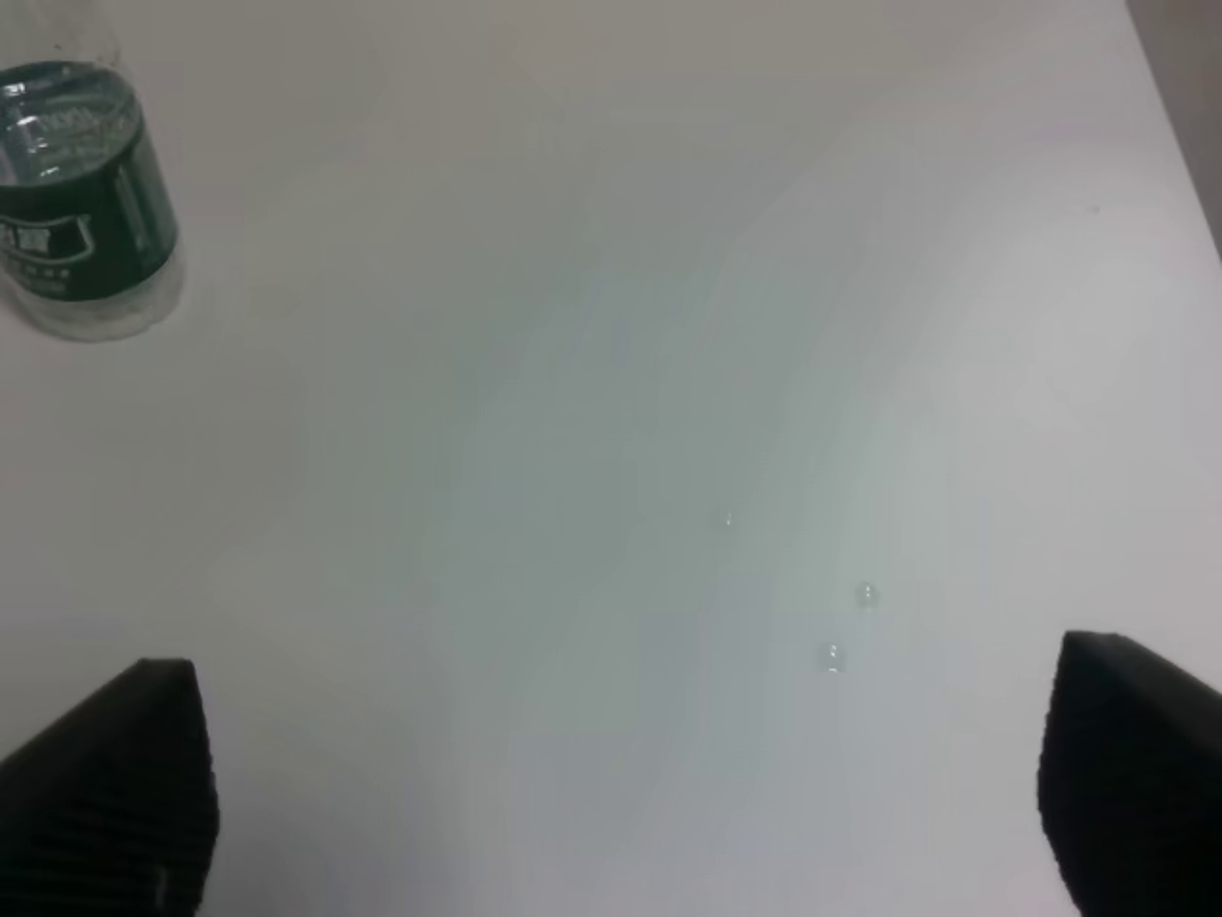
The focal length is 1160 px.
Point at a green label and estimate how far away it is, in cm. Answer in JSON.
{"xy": [86, 234], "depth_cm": 39.0}
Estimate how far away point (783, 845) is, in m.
0.331
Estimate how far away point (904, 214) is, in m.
0.500
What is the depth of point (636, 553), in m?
0.386
